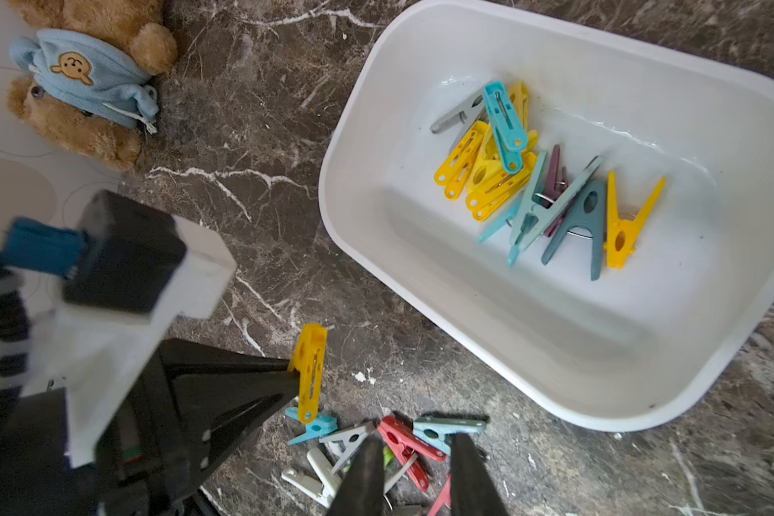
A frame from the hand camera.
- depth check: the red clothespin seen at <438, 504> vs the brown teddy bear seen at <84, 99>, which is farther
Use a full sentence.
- From the camera's viewpoint, the farther of the red clothespin seen at <438, 504> and the brown teddy bear seen at <84, 99> is the brown teddy bear.
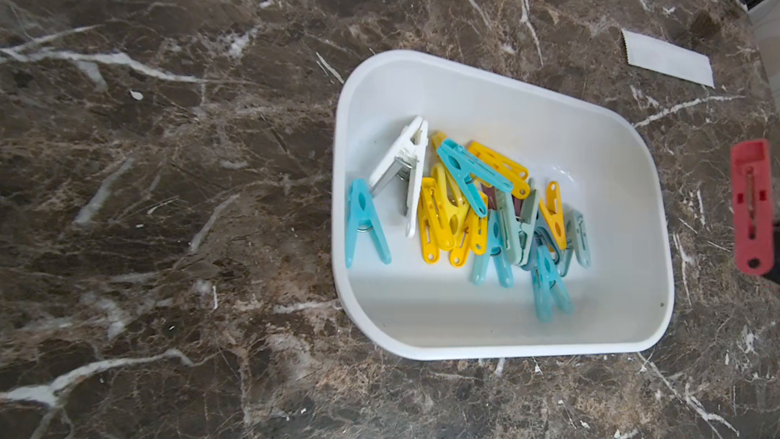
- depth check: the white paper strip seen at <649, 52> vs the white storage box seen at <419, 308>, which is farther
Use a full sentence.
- From the camera's viewpoint, the farther of the white paper strip seen at <649, 52> and the white storage box seen at <419, 308> is the white paper strip.
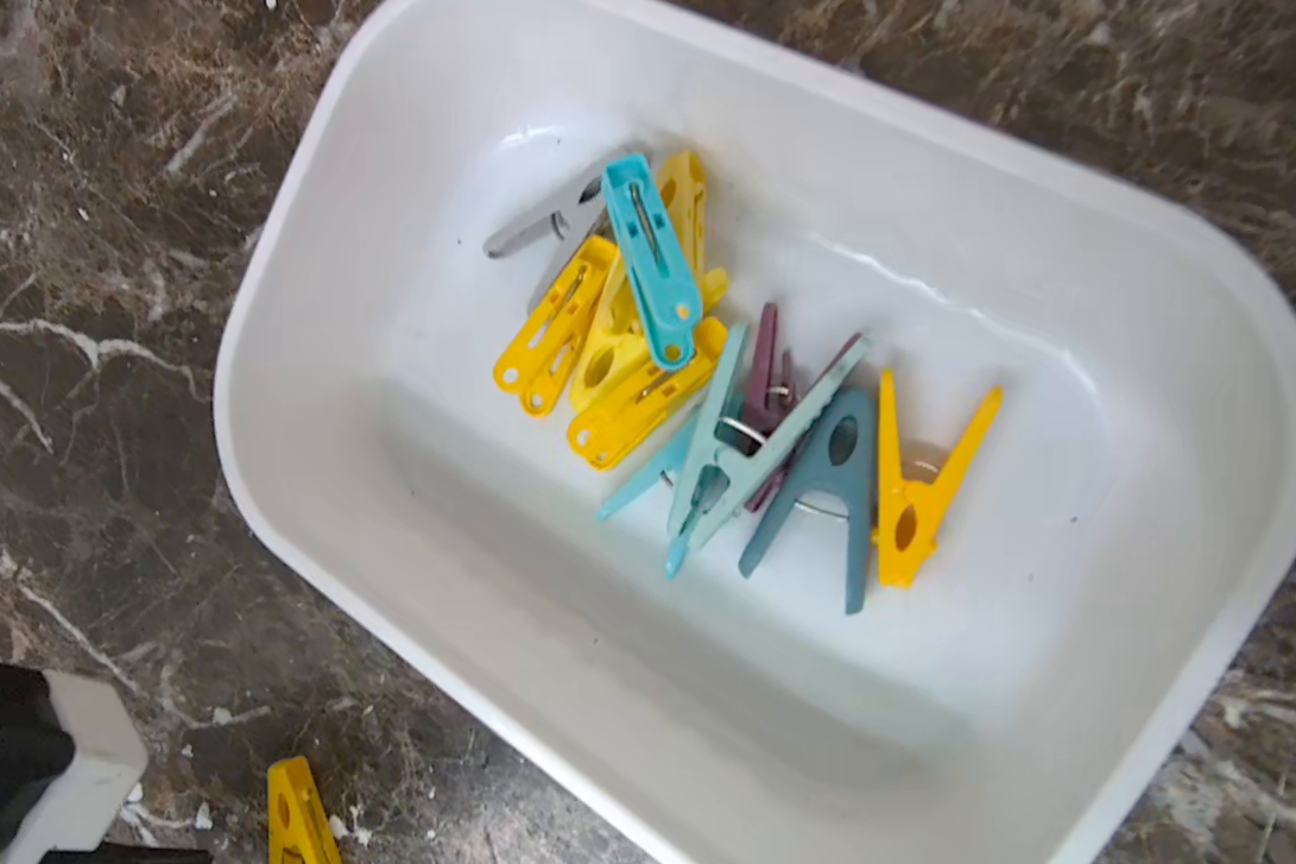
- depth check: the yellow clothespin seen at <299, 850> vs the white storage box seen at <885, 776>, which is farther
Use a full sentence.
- From the camera's viewpoint, the farther of the yellow clothespin seen at <299, 850> and the white storage box seen at <885, 776> is the yellow clothespin.
